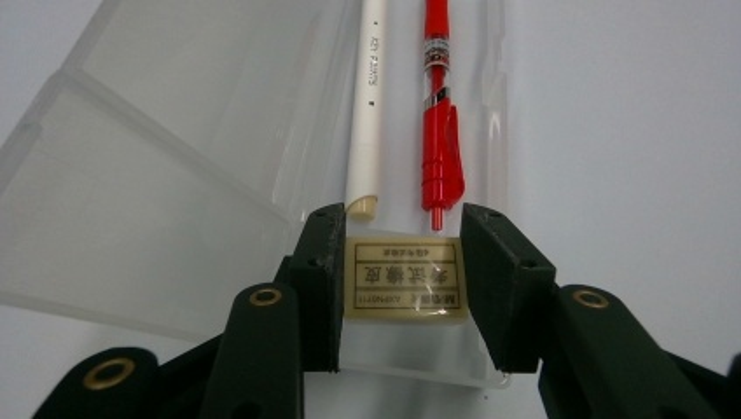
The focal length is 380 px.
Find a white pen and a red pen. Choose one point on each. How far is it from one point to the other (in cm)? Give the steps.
White pen: at (364, 161), depth ≈ 14.7 cm
Red pen: at (443, 184), depth ≈ 14.3 cm
Offset across the image ≈ 3.1 cm
Depth offset = 14.7 - 14.3 = 0.4 cm
Distance = √(offset across the image² + depth offset²) = √(3.1² + 0.4²) = 3.1 cm
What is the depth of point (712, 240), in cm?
14.1
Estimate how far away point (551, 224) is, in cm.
14.6
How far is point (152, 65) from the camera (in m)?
0.188
